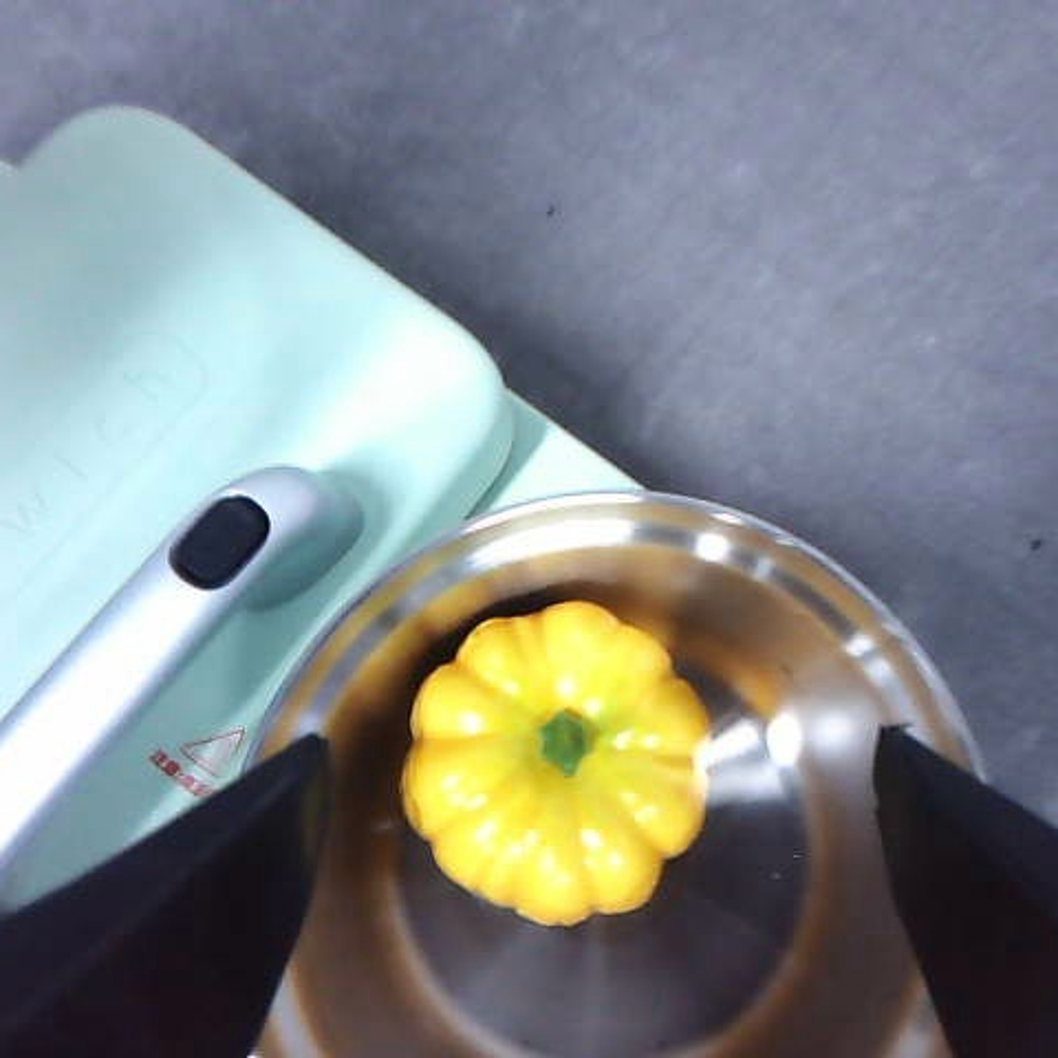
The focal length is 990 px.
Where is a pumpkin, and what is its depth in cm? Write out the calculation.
Pixel: (556, 757)
Endpoints: (462, 884), (654, 640)
Size in the image = √((654 − 462)² + (884 − 640)²) = 310 px
Physical size ≈ 7.5 cm
Distance = focal length × physical size ÷ size in the image = 990 × 7.5 ÷ 310 = 24.0 cm
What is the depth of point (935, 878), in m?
0.10
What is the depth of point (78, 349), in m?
0.28
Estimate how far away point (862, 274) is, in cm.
39.1
